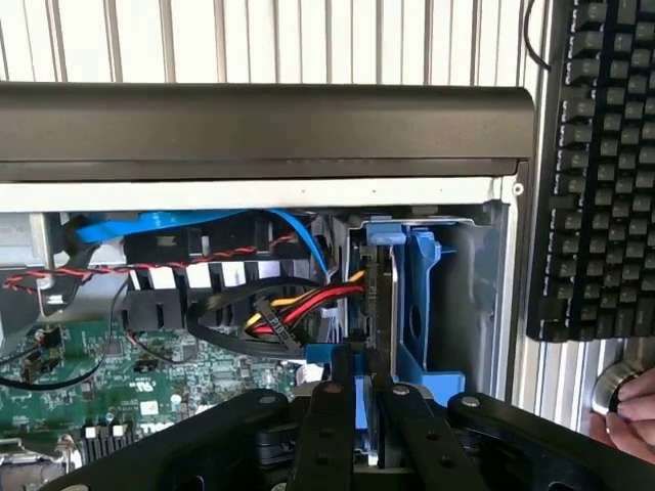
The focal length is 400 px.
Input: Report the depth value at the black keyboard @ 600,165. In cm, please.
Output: Somewhere near 31.1 cm.
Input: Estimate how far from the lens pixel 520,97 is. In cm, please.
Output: Roughly 16.6 cm.
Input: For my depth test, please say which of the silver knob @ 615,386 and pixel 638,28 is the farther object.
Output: The silver knob @ 615,386 is further away.
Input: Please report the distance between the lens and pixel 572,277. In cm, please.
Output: It's 33.0 cm away.
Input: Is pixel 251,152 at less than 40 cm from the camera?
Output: Yes.
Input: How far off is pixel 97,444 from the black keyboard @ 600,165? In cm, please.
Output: Roughly 46.0 cm.
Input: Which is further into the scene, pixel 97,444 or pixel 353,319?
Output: Pixel 97,444 lies farther out.
